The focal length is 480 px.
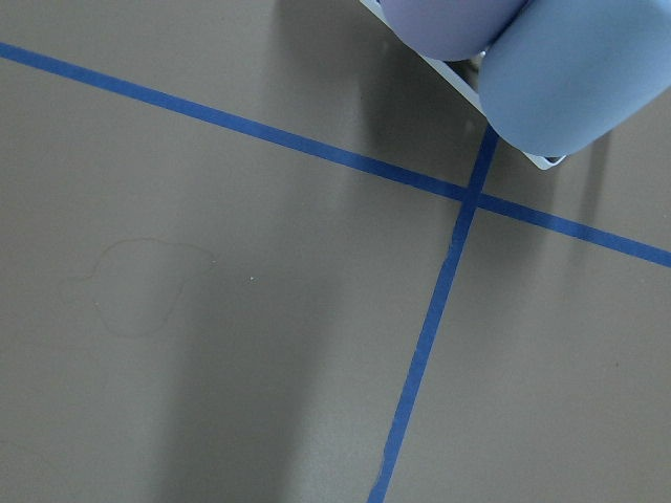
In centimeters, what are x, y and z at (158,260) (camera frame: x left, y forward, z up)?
(12.1, 33.0, -0.7)

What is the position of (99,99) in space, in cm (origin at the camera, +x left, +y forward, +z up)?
(16.3, 33.3, 10.4)

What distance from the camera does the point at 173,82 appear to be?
33.3cm

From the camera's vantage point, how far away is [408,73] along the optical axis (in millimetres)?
331

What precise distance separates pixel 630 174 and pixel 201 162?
0.293 m

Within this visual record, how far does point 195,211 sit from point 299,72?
0.389 ft

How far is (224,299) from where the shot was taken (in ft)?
1.080

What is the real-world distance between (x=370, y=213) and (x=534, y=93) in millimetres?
132

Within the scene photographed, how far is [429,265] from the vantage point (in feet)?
1.078

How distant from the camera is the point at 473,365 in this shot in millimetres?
327

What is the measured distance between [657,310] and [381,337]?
7.41 inches

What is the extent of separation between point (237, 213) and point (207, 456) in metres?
0.166

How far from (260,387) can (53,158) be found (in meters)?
0.212

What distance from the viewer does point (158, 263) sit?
1.083 feet

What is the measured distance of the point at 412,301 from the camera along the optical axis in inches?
12.92

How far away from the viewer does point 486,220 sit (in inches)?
12.95

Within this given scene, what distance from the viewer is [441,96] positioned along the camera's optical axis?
1.084 ft

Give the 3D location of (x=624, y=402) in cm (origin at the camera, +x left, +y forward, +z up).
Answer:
(-19.5, 32.5, -10.3)
